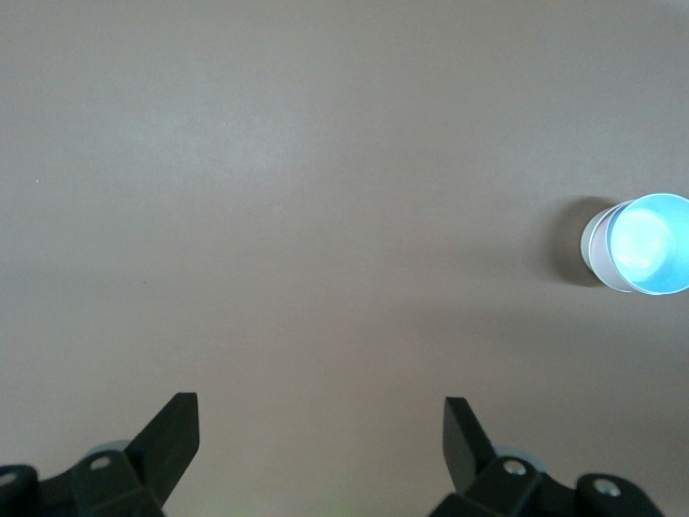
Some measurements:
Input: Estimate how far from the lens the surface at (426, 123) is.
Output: 0.557 m
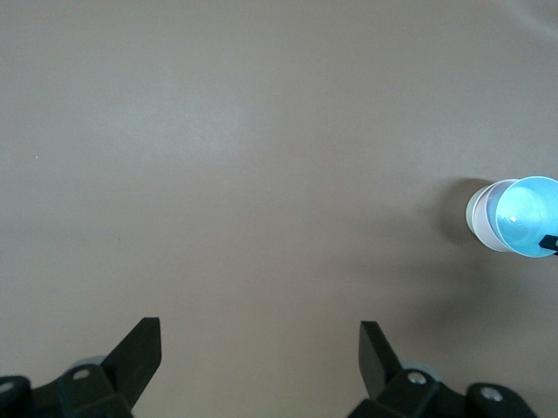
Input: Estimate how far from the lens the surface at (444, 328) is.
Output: 0.613 m
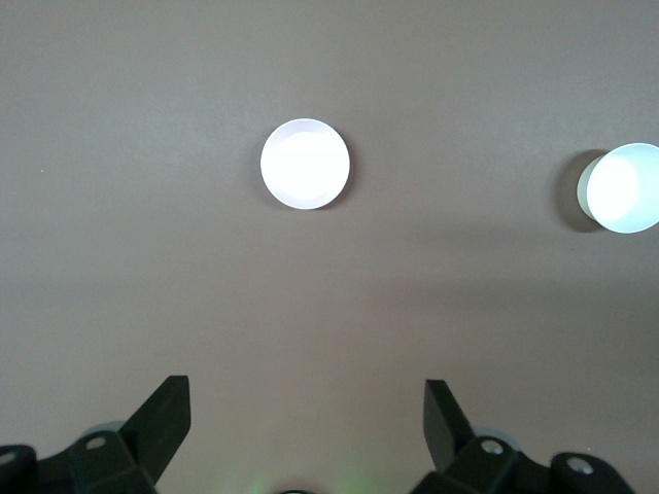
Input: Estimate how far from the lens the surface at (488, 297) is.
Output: 0.604 m
